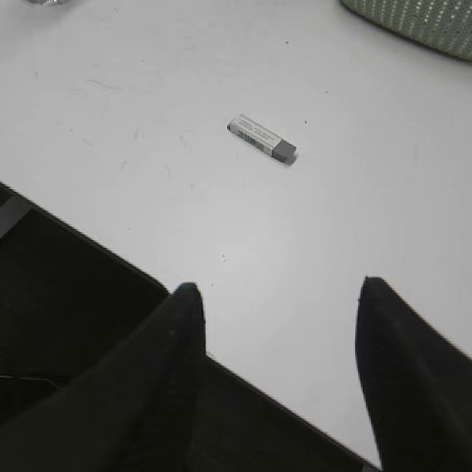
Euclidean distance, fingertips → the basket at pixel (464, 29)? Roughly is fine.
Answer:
About 16 inches.
